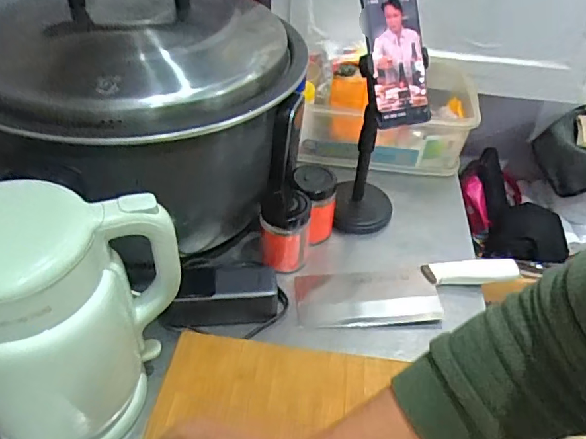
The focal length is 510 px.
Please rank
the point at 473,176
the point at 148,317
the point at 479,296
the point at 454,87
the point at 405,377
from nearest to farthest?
the point at 405,377, the point at 148,317, the point at 479,296, the point at 454,87, the point at 473,176

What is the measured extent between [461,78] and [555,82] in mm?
185

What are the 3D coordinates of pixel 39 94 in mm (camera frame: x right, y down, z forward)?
(-260, -128, 525)

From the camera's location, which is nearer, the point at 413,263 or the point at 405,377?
the point at 405,377

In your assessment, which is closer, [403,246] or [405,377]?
[405,377]

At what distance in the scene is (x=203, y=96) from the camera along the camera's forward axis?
0.554 m

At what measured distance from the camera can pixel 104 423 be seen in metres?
0.515

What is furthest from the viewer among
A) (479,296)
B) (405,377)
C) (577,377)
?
(479,296)

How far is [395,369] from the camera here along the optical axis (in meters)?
0.572

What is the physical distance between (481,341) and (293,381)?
0.233 meters

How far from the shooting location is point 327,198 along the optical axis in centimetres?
69.5

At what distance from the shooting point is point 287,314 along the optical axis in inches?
25.27

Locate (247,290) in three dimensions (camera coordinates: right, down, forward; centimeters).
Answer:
(-5.7, 8.8, 63.3)

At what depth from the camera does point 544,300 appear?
0.357 metres

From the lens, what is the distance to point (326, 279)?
2.287 ft

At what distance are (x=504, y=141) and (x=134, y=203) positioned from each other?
1139 millimetres

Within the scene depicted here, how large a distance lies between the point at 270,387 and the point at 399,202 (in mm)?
403

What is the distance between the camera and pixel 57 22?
1.989 ft

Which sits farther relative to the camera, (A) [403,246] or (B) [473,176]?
(B) [473,176]

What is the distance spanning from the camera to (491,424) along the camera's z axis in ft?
1.188

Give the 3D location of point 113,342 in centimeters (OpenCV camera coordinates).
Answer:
(-17.3, 11.8, 49.5)

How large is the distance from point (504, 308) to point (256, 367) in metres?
0.284

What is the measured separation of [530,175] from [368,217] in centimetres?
80.0
